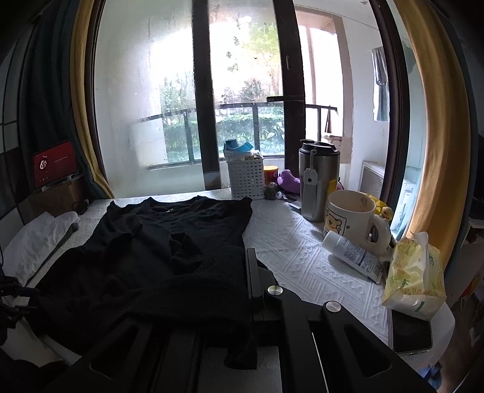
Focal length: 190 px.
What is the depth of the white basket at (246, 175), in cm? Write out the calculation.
Physical size ~ 9.2 cm
Edge pixels: (230, 180), (263, 178)
Size in the image = sqrt((263 - 230)**2 + (180 - 178)**2) = 33 px
Depth = focal length * physical size / size in the image = 190 * 9.2 / 33 = 53.0 cm
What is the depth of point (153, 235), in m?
0.378
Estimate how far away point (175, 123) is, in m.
0.602
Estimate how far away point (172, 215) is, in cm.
47.2
